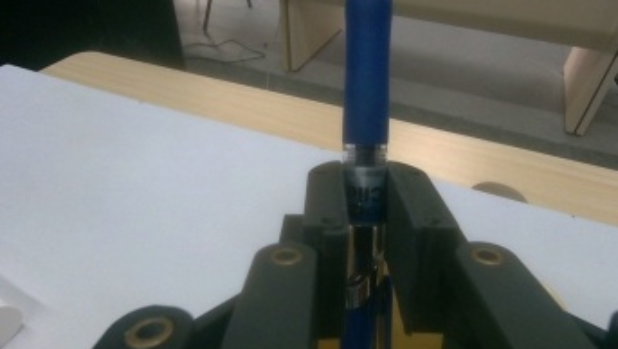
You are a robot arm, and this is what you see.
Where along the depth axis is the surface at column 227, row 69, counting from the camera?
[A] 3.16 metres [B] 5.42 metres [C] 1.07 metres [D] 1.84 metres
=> [D]
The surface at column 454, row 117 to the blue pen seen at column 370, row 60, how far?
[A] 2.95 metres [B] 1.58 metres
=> [B]
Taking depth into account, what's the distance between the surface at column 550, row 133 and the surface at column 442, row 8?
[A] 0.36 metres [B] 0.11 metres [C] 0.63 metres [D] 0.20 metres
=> [C]
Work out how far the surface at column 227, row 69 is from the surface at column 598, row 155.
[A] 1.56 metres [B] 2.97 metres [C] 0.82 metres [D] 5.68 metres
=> [A]
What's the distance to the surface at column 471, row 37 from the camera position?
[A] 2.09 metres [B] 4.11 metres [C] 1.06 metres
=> [A]
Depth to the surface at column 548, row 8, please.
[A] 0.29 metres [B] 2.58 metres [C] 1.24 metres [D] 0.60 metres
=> [C]
